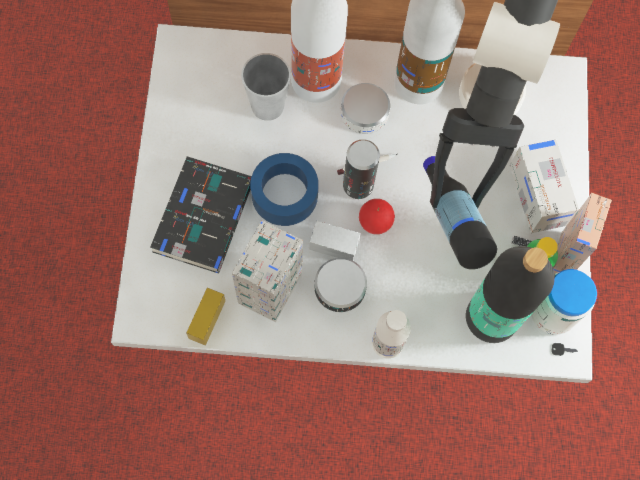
**Question:** How far is it from the spot at pixel [139, 319] over to the book at [202, 214]?
A: 1.07 m B: 0.61 m C: 0.35 m D: 0.20 m
**Answer:** D

**Question:** Where along the depth axis is the spot at pixel [377, 212], counting from the camera?
A: 2.46 m B: 1.60 m
**Answer:** B

**Question:** The spot at pixel [104, 59] and the bottle at [462, 222]: which is further from the camera?
A: the spot at pixel [104, 59] B: the bottle at [462, 222]
**Answer:** A

**Question:** Between the spot at pixel [104, 59] and the box at [582, 233], how far is it?
A: 1.55 m B: 0.39 m C: 0.77 m D: 0.19 m
**Answer:** A

**Question:** What is the distance between the bottle at [462, 222] and the spot at pixel [377, 212], measured point to point?
A: 0.11 m B: 0.21 m
**Answer:** B

**Question:** Checking: how far is the box at [582, 233] from my camera right now?
A: 0.83 m B: 1.47 m C: 0.47 m
**Answer:** B

**Question:** Depth reading at the book at [202, 214]?
A: 1.63 m B: 0.46 m C: 0.86 m
**Answer:** A

